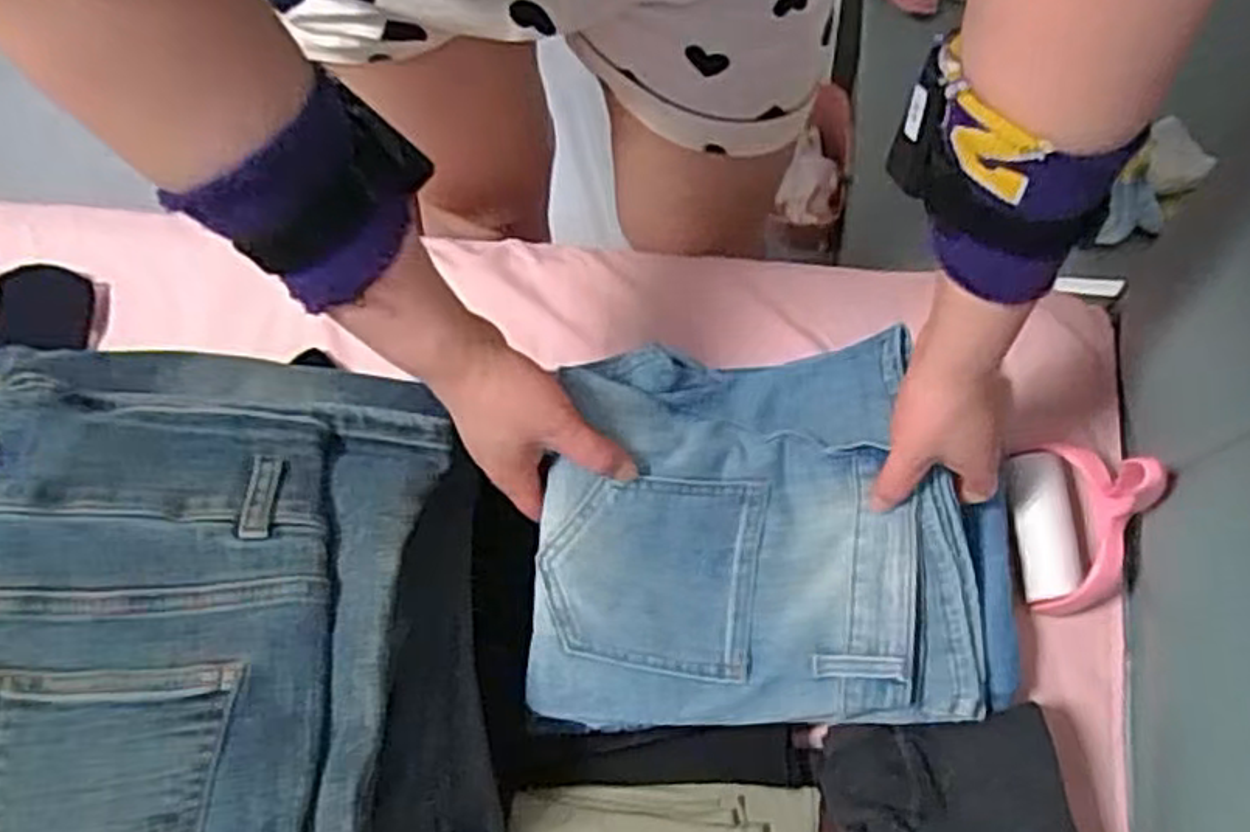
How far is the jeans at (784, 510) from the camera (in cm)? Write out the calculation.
Edges: (536, 546), (1011, 546)
Physical size ~ 28.7 cm
Apparent size = 1011 - 536 = 475 px
Focal length ~ 980 px
Distance = focal length * physical size / apparent size = 980 * 28.7 / 475 = 59.2 cm
